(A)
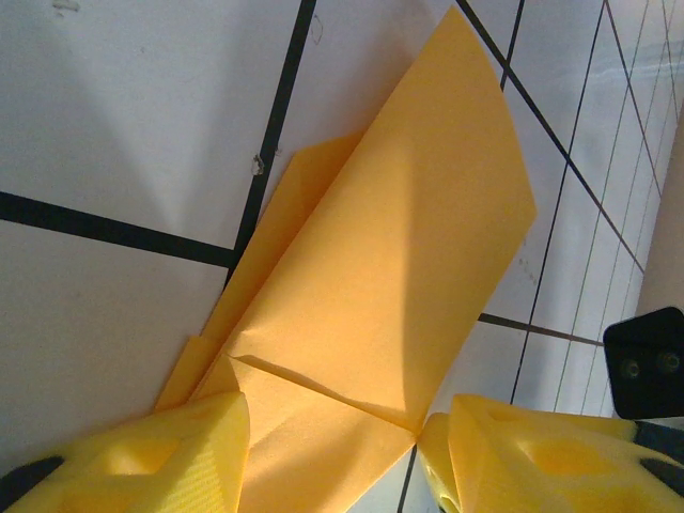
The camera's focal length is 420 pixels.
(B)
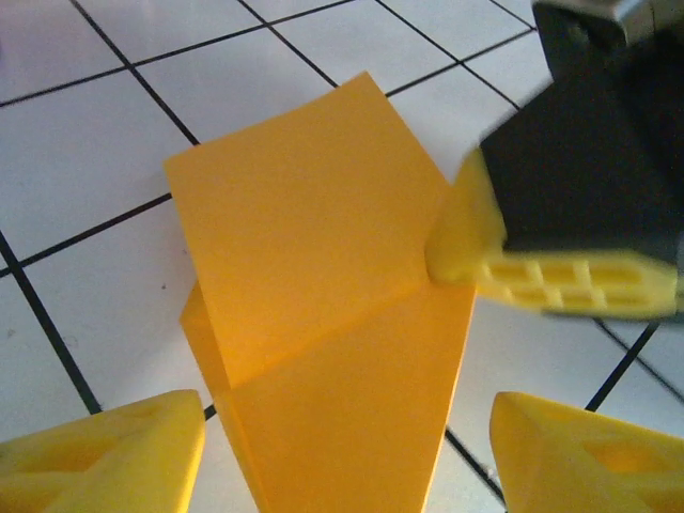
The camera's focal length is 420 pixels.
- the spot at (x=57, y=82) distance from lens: 23.6 centimeters
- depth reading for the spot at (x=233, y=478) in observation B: 15.0 centimeters
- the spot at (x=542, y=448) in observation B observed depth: 7.3 centimeters
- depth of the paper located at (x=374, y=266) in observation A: 11.8 centimeters
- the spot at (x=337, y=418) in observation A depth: 11.7 centimeters
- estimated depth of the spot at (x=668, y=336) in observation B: 21.0 centimeters
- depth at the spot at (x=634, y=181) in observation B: 8.6 centimeters
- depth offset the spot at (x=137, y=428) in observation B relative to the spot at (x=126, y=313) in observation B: -10.1 centimeters
